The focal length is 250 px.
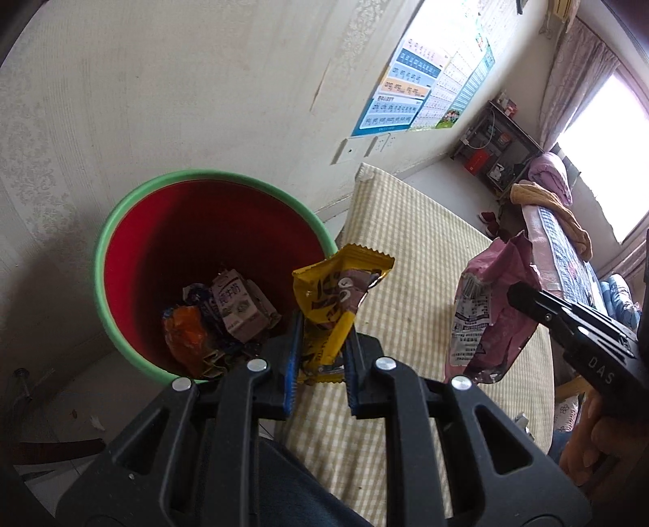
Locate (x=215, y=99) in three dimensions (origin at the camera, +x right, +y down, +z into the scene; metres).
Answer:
(-0.147, -0.211, 0.271)

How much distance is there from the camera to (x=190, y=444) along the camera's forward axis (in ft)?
0.160

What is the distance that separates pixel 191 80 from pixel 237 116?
10.9 cm

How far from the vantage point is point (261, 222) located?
1.039 ft

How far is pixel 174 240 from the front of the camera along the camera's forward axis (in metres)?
0.300

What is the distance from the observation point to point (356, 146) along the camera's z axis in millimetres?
673

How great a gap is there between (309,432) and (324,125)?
54.7 cm

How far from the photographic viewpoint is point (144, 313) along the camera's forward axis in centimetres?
25.0

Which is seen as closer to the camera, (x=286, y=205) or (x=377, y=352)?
(x=377, y=352)

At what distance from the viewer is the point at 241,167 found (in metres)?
0.426

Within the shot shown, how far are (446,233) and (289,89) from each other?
371 millimetres

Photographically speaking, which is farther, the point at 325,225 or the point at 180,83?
the point at 325,225

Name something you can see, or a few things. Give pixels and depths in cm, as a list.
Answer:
- small carton (235, 308): 32.1 cm
- yellow snack wrapper (337, 284): 11.4 cm

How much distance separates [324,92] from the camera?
41.0 centimetres

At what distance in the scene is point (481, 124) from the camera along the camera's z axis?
1812 mm

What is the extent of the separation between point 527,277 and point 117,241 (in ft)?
1.168

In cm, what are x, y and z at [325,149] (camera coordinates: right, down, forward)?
(0.7, -26.0, 58.7)

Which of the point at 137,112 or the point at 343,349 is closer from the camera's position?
the point at 343,349
